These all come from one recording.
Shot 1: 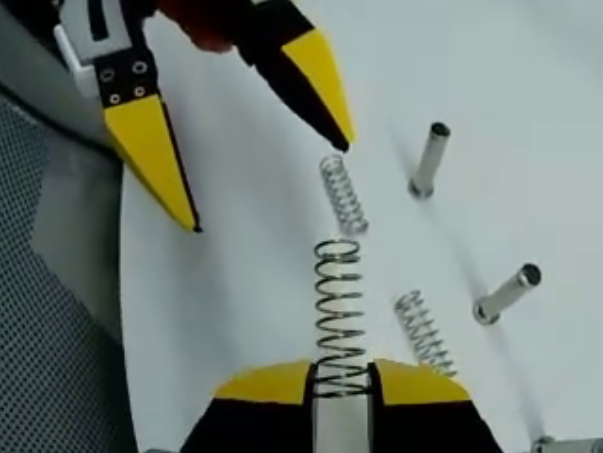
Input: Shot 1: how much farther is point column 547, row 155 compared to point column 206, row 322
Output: 4.3 cm.
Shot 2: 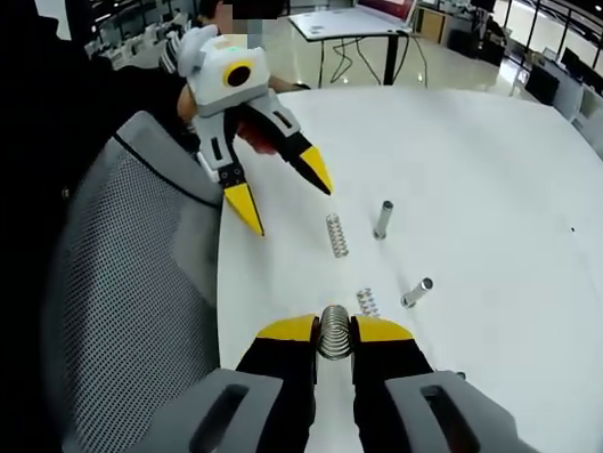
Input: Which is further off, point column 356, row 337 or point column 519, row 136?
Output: Point column 519, row 136.
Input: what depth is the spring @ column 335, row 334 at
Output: 11.0 cm.
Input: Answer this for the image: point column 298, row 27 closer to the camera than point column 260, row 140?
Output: No.
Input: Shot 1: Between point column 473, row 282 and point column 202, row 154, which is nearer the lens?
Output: Point column 473, row 282.
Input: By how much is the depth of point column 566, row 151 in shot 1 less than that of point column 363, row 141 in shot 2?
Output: 12.2 cm.
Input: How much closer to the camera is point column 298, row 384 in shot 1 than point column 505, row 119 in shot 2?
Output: 31.1 cm.
